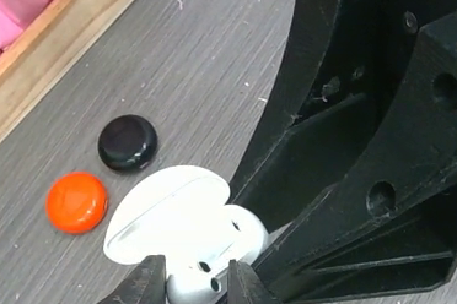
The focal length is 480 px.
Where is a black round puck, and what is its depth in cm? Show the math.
Location: (128, 137)
Opposite edges: (98, 143), (156, 143)
Size in the image = 156 - 98 = 58 px
True size ≈ 4.7 cm
Distance from the camera = focal length * true size / size in the image = 480 * 4.7 / 58 = 38.9 cm
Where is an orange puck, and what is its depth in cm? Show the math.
Location: (75, 205)
Opposite edges: (76, 172), (76, 233)
Size in the image = 233 - 172 = 61 px
True size ≈ 4.9 cm
Distance from the camera = focal length * true size / size in the image = 480 * 4.9 / 61 = 38.6 cm
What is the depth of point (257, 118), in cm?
37.8
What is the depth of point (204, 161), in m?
0.377
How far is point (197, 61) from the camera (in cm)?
41.1
